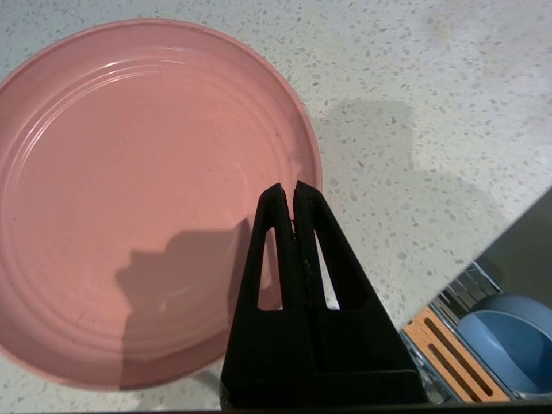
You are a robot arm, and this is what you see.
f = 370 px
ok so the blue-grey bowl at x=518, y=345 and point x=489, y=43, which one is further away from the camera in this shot the blue-grey bowl at x=518, y=345
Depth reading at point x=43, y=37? 25.0cm
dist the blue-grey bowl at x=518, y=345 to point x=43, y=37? 56.8cm
